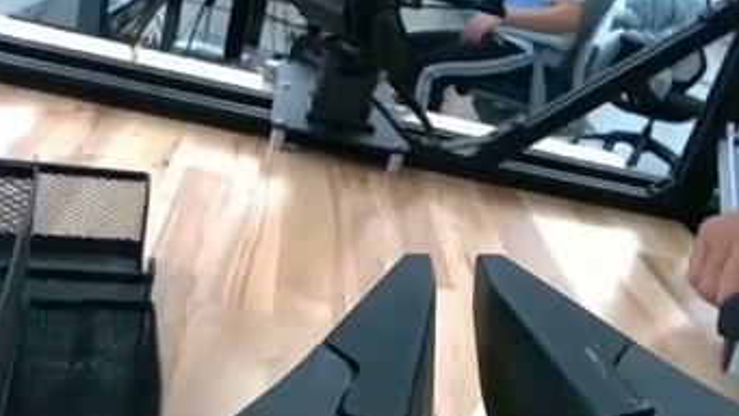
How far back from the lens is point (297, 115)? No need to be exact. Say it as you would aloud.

sixty-three centimetres

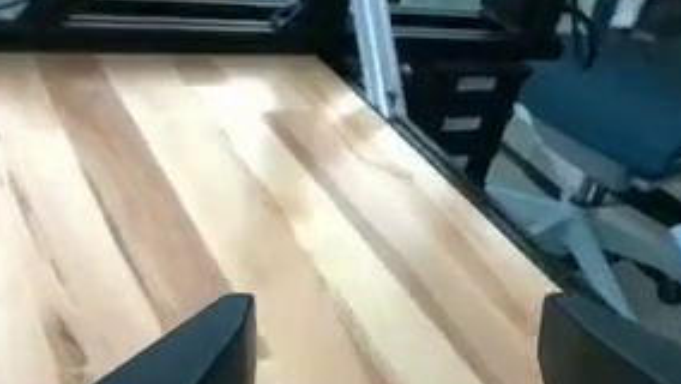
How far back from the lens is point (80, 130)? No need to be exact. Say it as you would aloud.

forty-six centimetres

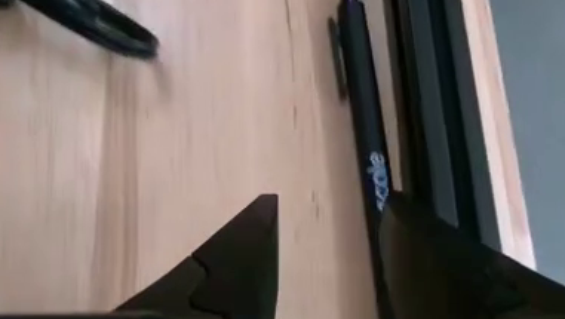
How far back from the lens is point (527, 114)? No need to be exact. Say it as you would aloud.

one hundred seventeen centimetres

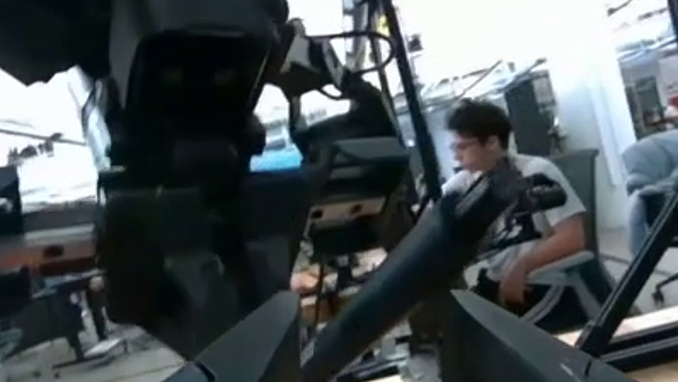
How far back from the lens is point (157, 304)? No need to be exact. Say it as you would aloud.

twenty centimetres

